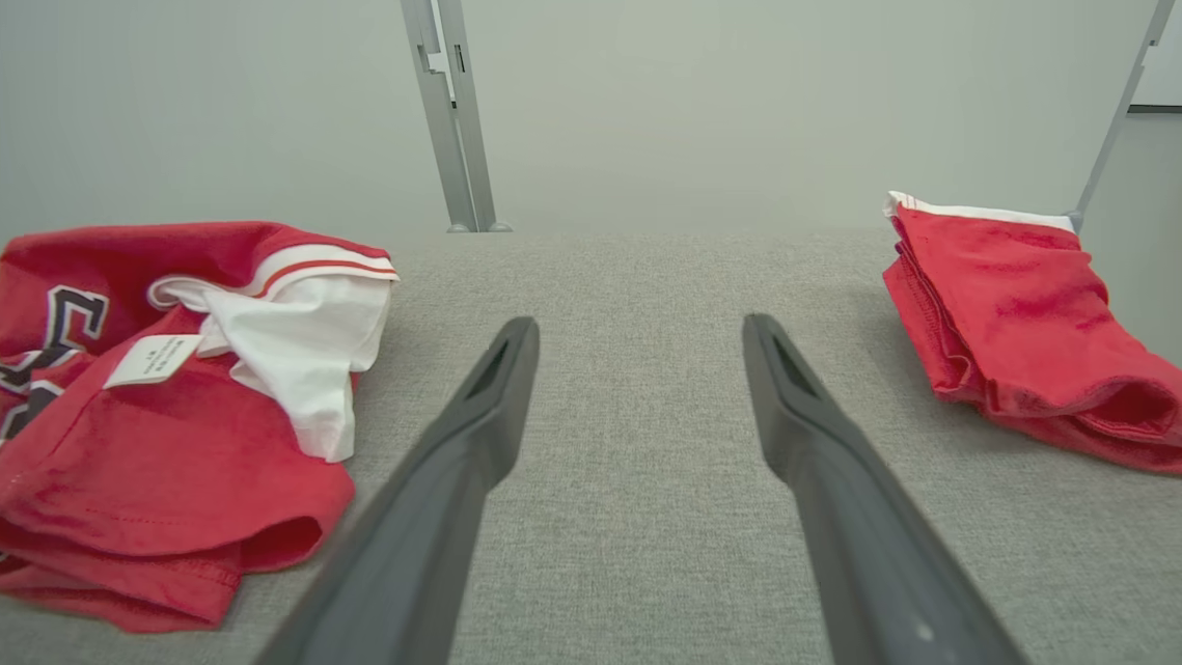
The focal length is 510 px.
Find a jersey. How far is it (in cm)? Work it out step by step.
Position in the image: (145, 417)
Edges: (115, 625), (199, 223)
Apparent size = √((199 - 115)² + (625 - 223)²) = 411 px
Physical size ≈ 16.5 cm
Depth = focal length × physical size / apparent size = 510 × 16.5 / 411 = 20.5 cm
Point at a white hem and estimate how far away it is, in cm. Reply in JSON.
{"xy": [989, 213], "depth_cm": 31.1}
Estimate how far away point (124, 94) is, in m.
0.724
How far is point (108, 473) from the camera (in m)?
0.183
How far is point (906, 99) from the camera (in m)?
0.739
